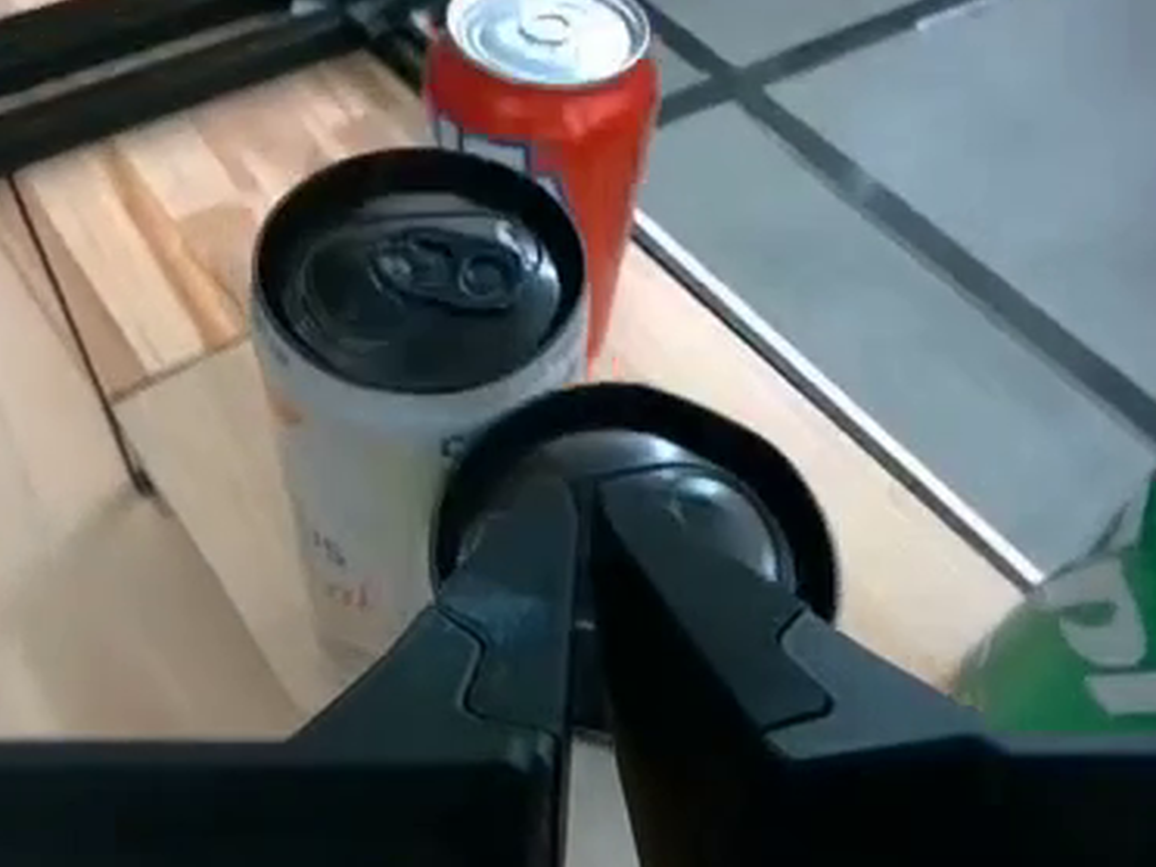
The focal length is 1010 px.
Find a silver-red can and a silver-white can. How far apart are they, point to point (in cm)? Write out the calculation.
Silver-red can: pixel (545, 73), depth: about 25.6 cm
Silver-white can: pixel (421, 278), depth: about 16.4 cm
Gap across the image: about 6.4 cm
Depth gap = 25.6 - 16.4 = 9.2 cm
Distance = sqrt(gap across the image^2 + depth gap^2) = sqrt(6.4^2 + 9.2^2) = 11.2 cm
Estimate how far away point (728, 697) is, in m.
0.063
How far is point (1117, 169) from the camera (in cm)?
183.7
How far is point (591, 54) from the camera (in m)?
0.263
